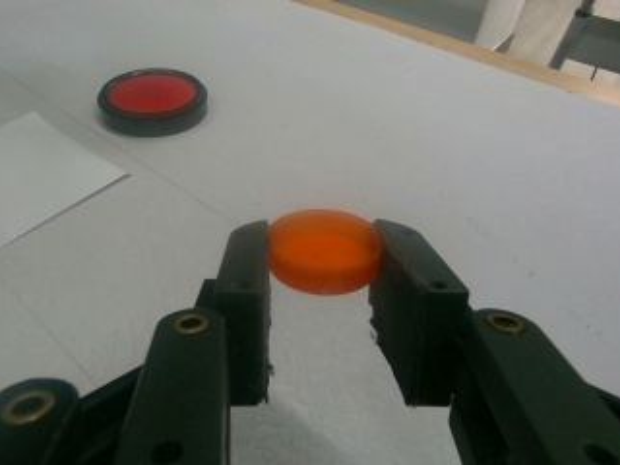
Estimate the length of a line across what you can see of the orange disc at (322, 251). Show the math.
True size ≈ 2.1 cm
Opposite edges: (270, 251), (380, 251)
Apparent size = 380 - 270 = 110 px
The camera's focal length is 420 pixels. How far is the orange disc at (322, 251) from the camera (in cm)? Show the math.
Distance from the camera = focal length × true size / apparent size = 420 × 2.1 / 110 = 8.0 cm
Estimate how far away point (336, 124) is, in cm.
28.1
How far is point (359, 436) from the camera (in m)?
0.140
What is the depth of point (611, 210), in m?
0.234
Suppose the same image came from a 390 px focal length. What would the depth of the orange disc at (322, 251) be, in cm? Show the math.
Distance from the camera = focal length × true size / apparent size = 390 × 2.1 / 110 = 7.4 cm
